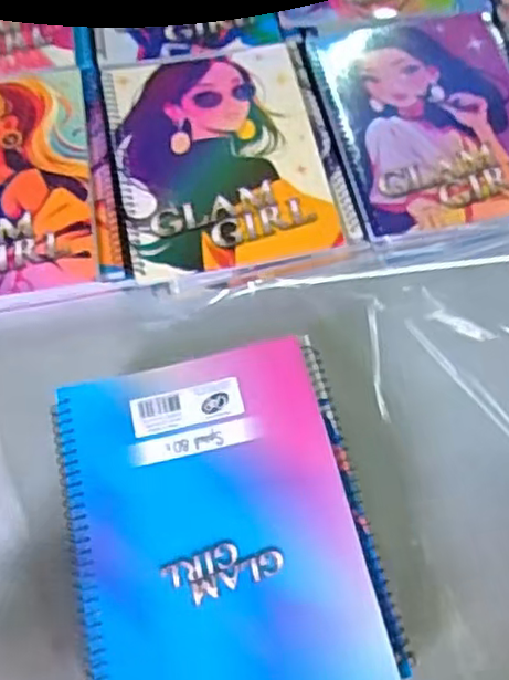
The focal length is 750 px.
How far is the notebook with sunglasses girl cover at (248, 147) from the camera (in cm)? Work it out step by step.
Edges: (121, 208), (342, 175)
True size ~ 16.5 cm
Size in pixels = sqrt((342 - 121)**2 + (208 - 175)**2) = 223 px
Distance from the camera = focal length * true size / size in pixels = 750 * 16.5 / 223 = 55.5 cm
